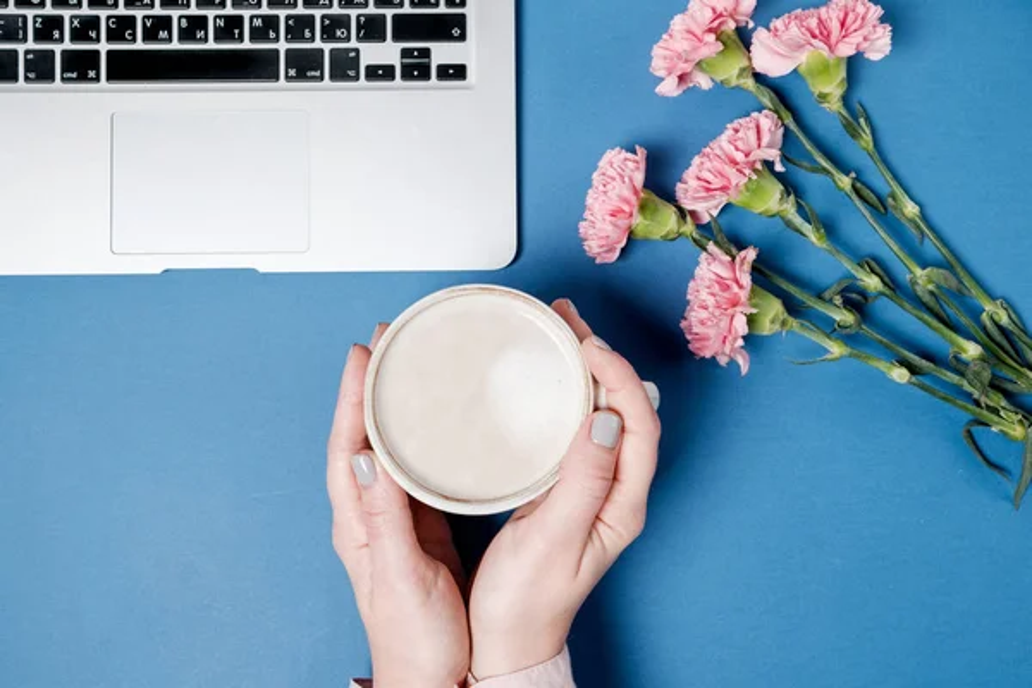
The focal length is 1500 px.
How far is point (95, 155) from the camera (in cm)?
80.8
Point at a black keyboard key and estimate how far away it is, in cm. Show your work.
Position in the image: (191, 66)
Endpoints: (107, 66), (277, 64)
Size in pixels = sqrt((277 - 107)^2 + (66 - 64)^2) = 170 px
True size ≈ 9.1 cm
Distance = focal length * true size / size in pixels = 1500 * 9.1 / 170 = 80.3 cm
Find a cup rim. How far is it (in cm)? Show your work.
Position in the image: (401, 470)
Endpoints: (434, 506), (503, 288)
Size in pixels = sqrt((503 - 434)^2 + (506 - 288)^2) = 229 px
True size ≈ 11.0 cm
Distance = focal length * true size / size in pixels = 1500 * 11.0 / 229 = 72.1 cm
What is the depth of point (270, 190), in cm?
80.7
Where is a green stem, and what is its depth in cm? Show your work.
Position in the image: (853, 320)
Endpoints: (681, 234), (1029, 420)
Size in pixels = sqrt((1029 - 681)^2 + (420 - 234)^2) = 395 px
True size ≈ 20.8 cm
Distance = focal length * true size / size in pixels = 1500 * 20.8 / 395 = 79.0 cm
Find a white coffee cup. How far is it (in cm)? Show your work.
Position in the image: (479, 399)
Endpoints: (386, 468), (571, 331)
Size in pixels = sqrt((571 - 386)^2 + (468 - 331)^2) = 230 px
True size ≈ 11.3 cm
Distance = focal length * true size / size in pixels = 1500 * 11.3 / 230 = 73.7 cm
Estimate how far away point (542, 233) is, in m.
0.836
